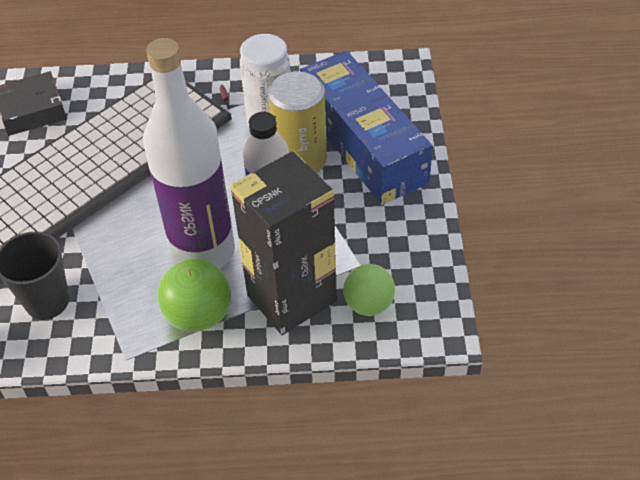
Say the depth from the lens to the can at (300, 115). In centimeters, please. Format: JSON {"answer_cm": 111.4}
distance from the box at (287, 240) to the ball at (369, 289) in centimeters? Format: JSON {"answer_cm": 13.3}
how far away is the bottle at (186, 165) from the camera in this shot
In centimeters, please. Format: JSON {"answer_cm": 97.2}
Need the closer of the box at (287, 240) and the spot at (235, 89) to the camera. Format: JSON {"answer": "box at (287, 240)"}
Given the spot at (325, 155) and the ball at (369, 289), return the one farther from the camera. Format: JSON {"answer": "spot at (325, 155)"}
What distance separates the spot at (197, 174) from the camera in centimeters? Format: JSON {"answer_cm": 98.7}
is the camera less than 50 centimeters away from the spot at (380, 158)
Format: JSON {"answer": false}
